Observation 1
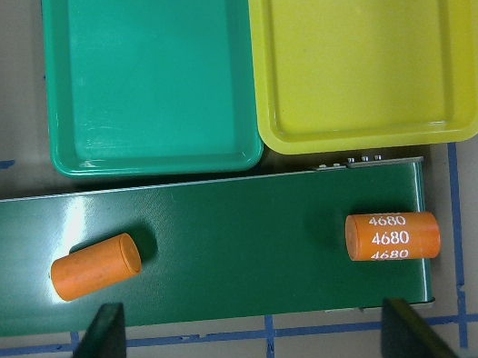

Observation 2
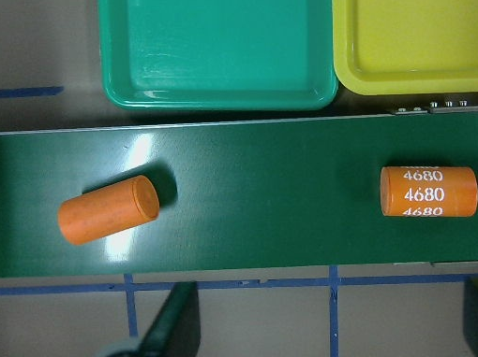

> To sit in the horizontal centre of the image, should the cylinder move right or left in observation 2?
right
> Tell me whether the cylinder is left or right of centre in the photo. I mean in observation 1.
right
